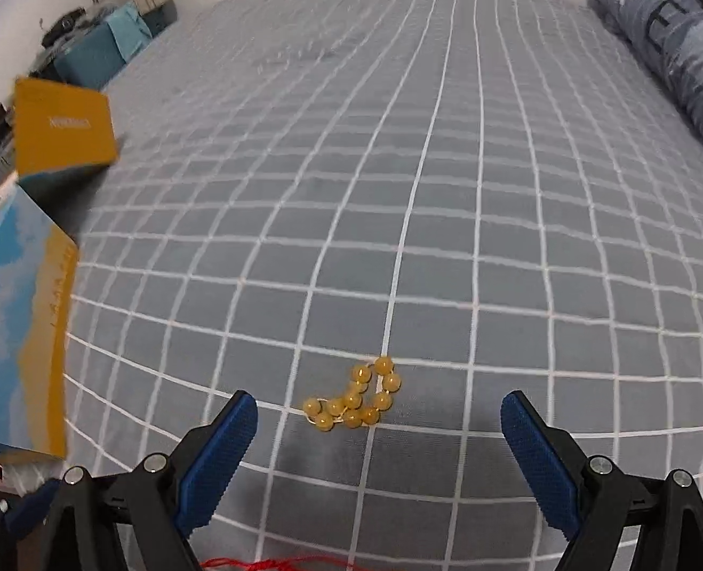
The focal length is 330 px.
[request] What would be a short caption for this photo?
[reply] Gripper above a checked bedspread
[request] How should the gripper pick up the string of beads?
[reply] Close the fingers gently around a few beads and lift slowly so the string doesn't snap.
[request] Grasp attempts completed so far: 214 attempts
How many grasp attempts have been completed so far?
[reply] 214 attempts
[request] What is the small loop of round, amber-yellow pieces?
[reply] A beaded bracelet
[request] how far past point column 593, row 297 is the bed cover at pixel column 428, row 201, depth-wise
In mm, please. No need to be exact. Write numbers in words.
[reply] fifty-seven millimetres
